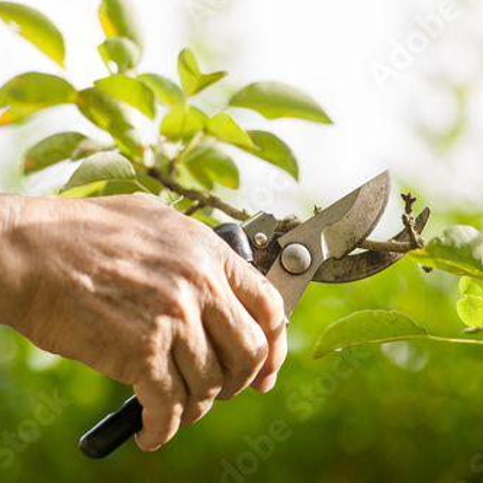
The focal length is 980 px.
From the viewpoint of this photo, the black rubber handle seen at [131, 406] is 17.9 inches away.
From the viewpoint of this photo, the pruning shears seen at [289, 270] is 19.4 inches away.
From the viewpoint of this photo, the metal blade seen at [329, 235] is 19.3 inches away.
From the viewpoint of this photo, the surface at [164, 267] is 16.9 inches away.
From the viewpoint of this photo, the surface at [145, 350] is 16.5 inches away.
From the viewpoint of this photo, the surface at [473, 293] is 18.6 inches away.
